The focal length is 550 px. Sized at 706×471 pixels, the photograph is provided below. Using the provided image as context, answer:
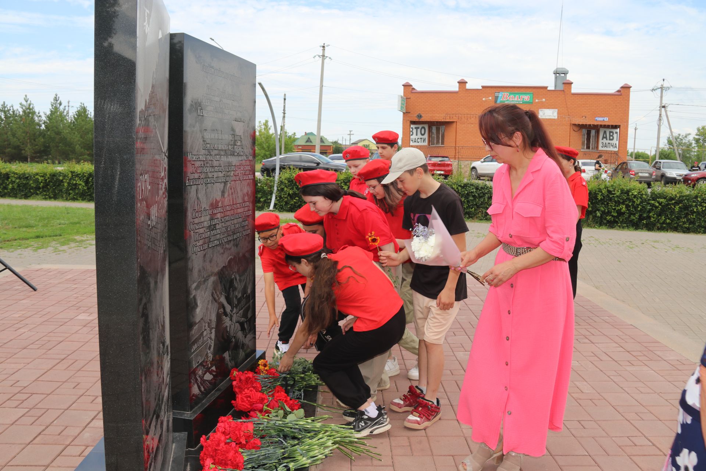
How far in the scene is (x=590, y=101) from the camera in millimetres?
36562

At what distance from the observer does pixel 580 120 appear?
120ft

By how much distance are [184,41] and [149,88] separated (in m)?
0.75

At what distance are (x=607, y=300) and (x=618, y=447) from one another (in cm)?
392

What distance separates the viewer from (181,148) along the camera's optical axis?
2.77 m

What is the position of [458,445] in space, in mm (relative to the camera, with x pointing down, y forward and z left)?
(1240, 3254, -623)

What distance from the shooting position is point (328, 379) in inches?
130

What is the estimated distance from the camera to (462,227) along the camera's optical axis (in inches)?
135

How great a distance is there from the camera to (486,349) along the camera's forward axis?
2.85 meters

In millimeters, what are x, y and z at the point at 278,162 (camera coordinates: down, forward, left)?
(-2037, 15359, 2089)

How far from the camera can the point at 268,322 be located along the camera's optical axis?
18.5 feet

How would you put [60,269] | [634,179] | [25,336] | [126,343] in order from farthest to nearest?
[634,179], [60,269], [25,336], [126,343]

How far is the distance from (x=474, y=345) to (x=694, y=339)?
3648 mm

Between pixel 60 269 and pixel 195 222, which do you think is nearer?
pixel 195 222

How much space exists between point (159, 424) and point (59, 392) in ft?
6.34

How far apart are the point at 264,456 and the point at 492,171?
85.5 ft

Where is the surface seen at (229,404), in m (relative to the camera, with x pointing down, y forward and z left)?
(1.05, 3.42, 0.77)

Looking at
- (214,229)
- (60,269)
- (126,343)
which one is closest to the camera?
(126,343)

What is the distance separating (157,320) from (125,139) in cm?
79

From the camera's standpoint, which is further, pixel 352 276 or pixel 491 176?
pixel 491 176

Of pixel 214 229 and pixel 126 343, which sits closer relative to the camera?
pixel 126 343

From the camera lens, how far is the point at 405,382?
4.23 metres

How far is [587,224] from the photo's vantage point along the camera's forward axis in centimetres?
1498
